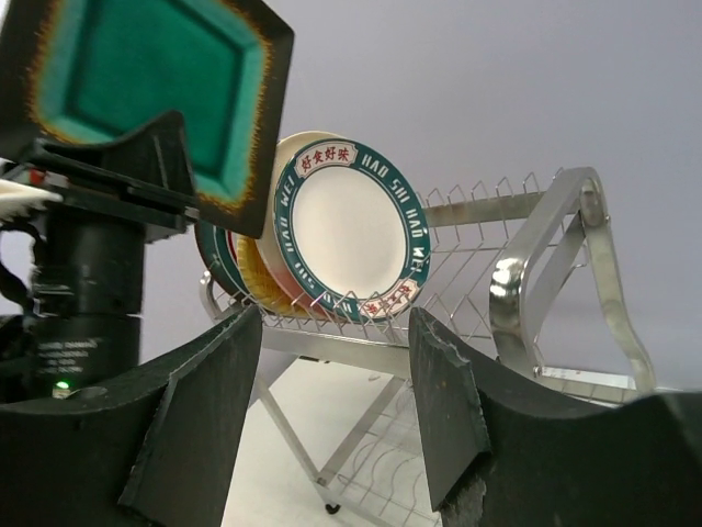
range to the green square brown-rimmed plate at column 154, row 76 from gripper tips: 26.5 cm.
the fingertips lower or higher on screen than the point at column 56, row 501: Higher.
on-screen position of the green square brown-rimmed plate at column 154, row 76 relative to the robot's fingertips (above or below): Above.
